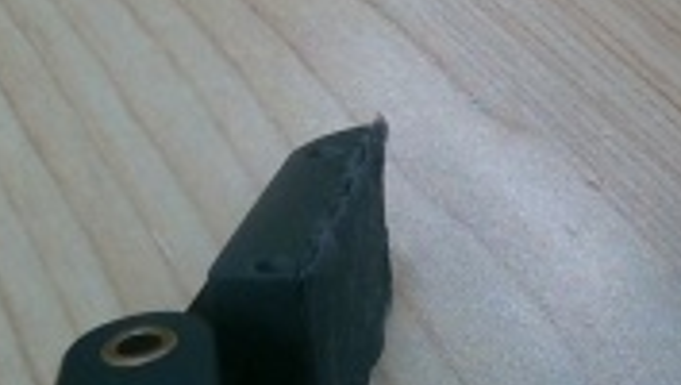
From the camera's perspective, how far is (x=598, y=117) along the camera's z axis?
117 mm

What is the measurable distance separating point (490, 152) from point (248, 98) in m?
0.037

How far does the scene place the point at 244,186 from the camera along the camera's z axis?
12.2 centimetres

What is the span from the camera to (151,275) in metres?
0.119

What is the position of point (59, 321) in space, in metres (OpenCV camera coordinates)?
(-0.035, 0.016, 0.118)

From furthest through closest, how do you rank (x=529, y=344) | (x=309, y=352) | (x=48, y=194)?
1. (x=48, y=194)
2. (x=529, y=344)
3. (x=309, y=352)

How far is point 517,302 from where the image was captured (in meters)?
0.106

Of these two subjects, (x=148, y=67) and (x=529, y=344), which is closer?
(x=529, y=344)

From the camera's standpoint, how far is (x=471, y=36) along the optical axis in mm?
127

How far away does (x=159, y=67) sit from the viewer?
0.443 feet

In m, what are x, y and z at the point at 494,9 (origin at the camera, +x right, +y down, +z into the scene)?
(0.024, -0.029, 0.129)

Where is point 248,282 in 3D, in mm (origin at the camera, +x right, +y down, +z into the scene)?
(-7, 7, 68)

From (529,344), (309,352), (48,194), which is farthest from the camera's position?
(48,194)

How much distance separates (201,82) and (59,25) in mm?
27

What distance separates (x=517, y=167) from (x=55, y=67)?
0.073m

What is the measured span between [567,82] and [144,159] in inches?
2.44

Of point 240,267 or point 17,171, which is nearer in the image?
point 240,267

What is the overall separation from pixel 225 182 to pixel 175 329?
56 mm

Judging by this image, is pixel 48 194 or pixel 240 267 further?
pixel 48 194

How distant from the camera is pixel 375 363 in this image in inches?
4.00

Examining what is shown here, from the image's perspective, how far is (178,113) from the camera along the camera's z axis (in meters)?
0.130

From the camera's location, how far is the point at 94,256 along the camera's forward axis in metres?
0.122
